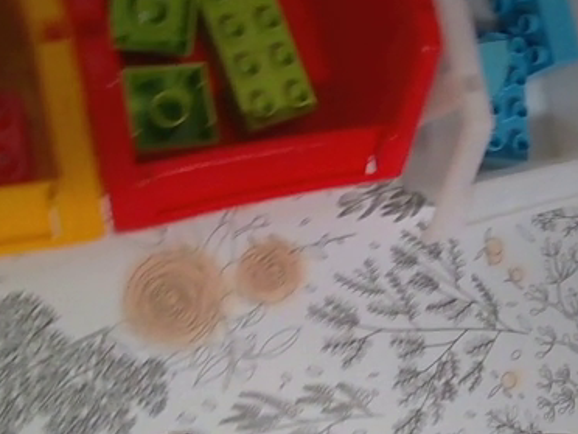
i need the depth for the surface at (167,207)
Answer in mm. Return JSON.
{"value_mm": 224}
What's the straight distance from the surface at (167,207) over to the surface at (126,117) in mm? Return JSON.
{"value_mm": 42}
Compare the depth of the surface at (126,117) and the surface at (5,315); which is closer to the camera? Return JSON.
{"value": "surface at (126,117)"}
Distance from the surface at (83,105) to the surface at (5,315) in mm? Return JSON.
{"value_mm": 99}
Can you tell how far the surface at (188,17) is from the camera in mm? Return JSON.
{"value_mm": 246}
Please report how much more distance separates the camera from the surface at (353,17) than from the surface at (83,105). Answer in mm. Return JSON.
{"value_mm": 65}
